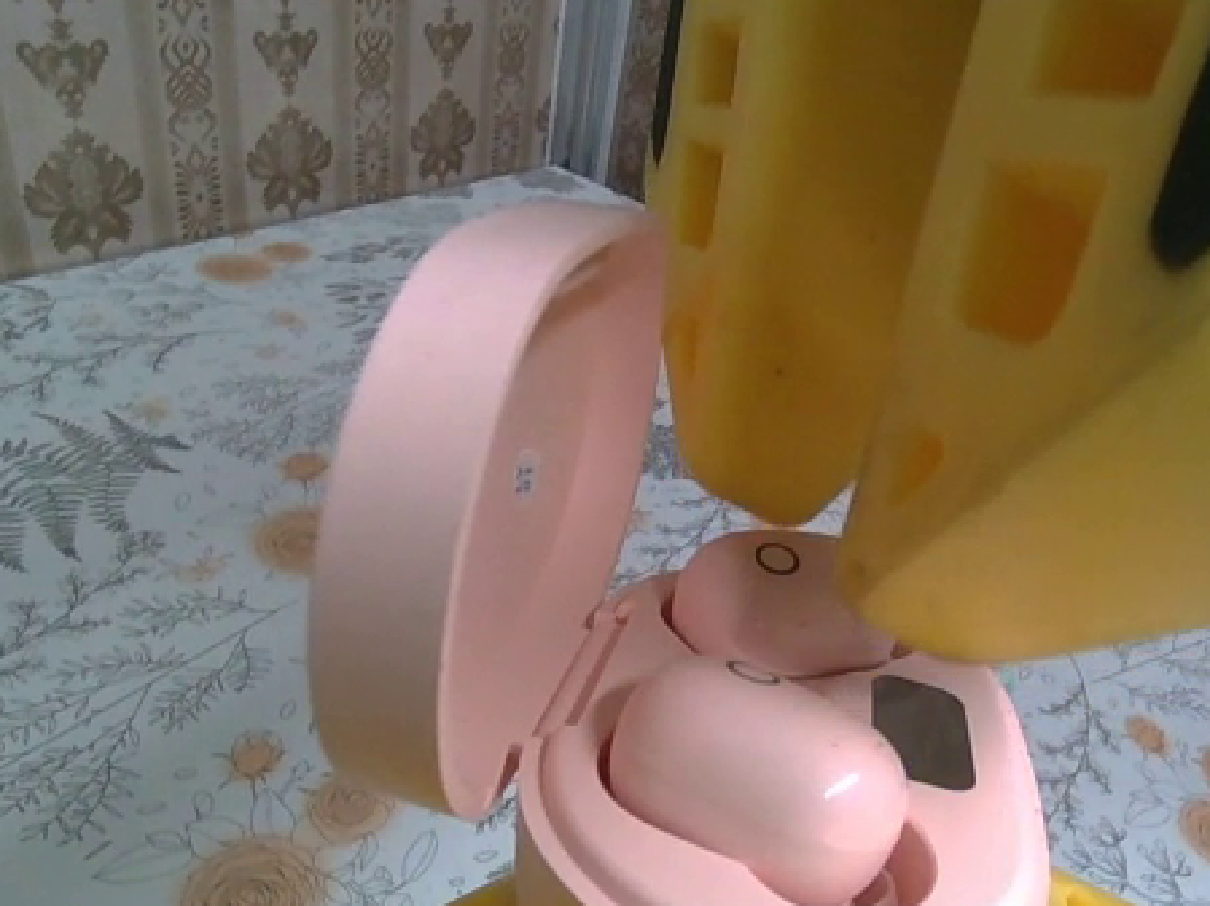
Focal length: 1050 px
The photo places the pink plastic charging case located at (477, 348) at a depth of 6 cm.
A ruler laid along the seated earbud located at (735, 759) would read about 2 cm.
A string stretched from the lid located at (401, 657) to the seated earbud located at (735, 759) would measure 2 cm.
